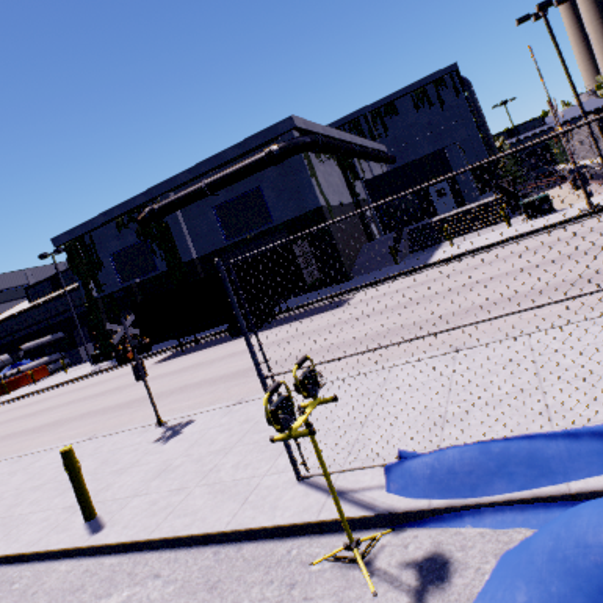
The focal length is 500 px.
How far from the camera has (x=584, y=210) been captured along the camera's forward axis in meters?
22.7

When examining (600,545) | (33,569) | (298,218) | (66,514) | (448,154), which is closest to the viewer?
(600,545)

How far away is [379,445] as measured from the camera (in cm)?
711

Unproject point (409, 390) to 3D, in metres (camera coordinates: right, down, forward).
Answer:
(1.74, 1.43, 8.76)

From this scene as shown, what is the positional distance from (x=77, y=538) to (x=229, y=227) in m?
27.6

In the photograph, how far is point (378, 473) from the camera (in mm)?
6366

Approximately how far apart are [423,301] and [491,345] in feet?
26.3

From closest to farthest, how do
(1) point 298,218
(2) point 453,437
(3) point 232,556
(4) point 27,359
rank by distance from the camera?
(3) point 232,556 → (2) point 453,437 → (1) point 298,218 → (4) point 27,359

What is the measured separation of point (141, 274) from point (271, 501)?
33.0m

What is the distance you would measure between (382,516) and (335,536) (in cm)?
57

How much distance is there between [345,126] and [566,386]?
185 feet

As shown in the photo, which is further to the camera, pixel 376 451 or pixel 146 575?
pixel 376 451

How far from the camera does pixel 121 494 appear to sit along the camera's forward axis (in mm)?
8735

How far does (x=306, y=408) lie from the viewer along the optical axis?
5.39 meters

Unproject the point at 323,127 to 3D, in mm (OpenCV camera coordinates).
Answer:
(1460, -12549, 35033)

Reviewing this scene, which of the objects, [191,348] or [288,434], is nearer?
[288,434]

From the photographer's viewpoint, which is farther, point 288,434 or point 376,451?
point 376,451

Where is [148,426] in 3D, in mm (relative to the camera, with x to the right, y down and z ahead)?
(-3961, 3127, 12823)

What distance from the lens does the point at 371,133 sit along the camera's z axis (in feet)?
188

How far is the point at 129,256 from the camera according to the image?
1457 inches

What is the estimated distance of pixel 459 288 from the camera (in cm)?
1741

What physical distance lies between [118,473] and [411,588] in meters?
7.04

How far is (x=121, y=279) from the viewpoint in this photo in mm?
37748
